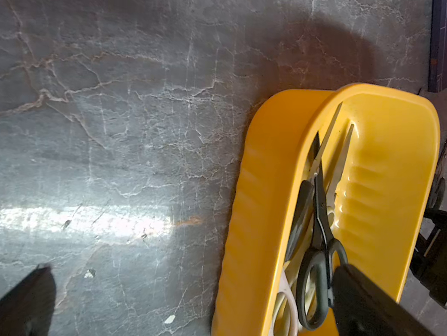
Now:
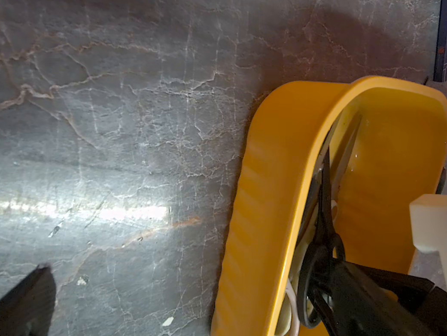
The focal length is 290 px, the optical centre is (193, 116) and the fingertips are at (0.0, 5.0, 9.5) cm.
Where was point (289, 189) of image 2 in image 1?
[281, 190]
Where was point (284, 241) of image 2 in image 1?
[277, 240]
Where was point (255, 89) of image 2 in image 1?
[252, 96]
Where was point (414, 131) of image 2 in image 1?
[405, 139]
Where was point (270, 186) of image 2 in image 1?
[266, 188]
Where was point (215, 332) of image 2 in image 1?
[215, 333]
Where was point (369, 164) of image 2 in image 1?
[364, 173]
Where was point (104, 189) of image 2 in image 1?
[112, 187]
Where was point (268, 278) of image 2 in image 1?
[263, 276]
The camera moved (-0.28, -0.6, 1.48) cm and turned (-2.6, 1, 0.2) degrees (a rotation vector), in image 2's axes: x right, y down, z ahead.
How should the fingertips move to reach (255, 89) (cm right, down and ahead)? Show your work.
Match in image 1: (252, 96)
Lens distortion: small
Corrected for the turn = (252, 96) rotated by (2.6, -1, -0.2) degrees = (247, 83)
Shift in x = 247 − 255 = -8 px, too small to triangulate
Estimated depth ≈ 20.4 cm
Right of the camera = (x − centre x) × depth ÷ focal length = (255 − 193) × 20.4 ÷ 290 = 4.4 cm
Down from the camera = (y − centre y) × depth ÷ focal length = (89 − 116) × 20.4 ÷ 290 = -1.9 cm
Offset = (right, down, depth) − fingertips = (4.4, -1.9, 20.4) − (0.0, 5.0, 9.5) = (4.4, -6.9, 10.9) cm
Would the fingertips close on that exact spot? no
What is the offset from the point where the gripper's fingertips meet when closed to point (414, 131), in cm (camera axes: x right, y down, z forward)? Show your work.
Match in image 1: (405, 139)
Lens distortion: small
Corrected for the turn = (405, 139) rotated by (2.6, -1, -0.2) degrees = (397, 125)
Shift in x = 397 − 414 = -17 px
Pixels from centre = 397 − 193 = 204 px
Depth = (focal length × move right − pixels from centre × move ahead) ÷ shift = (290 × (-0.28) − 204 × 1.48) ÷ (-17) = (-81.2 − 301.92) ÷ (-17) = -383.12 ÷ (-17) = 22.5 cm
Right of the camera = (x − centre x) × depth ÷ focal length = (414 − 193) × 22.5 ÷ 290 = 17.1 cm
Down from the camera = (y − centre y) × depth ÷ focal length = (131 − 116) × 22.5 ÷ 290 = 1.2 cm
Offset = (right, down, depth) − fingertips = (17.1, 1.2, 22.5) − (0.0, 5.0, 9.5) = (17.1, -3.8, 13.0) cm
Would the fingertips close on that exact spot? no
